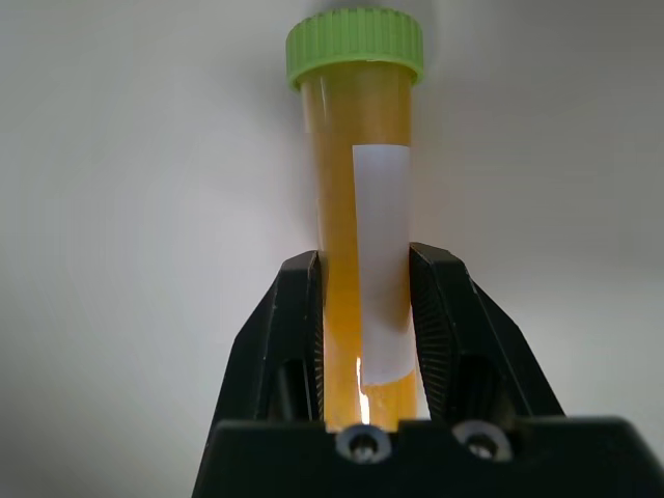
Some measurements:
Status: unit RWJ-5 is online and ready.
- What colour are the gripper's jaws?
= The gripper's jaws are black.
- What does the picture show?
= A black gripper holds an orange-yellow tube with a green cap and a blank white label against a plain pale surface.
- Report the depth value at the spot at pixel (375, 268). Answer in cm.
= 9.3
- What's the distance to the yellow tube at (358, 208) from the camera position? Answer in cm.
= 9.0
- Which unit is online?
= The unit online is RWJ-5.
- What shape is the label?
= A long rectangle
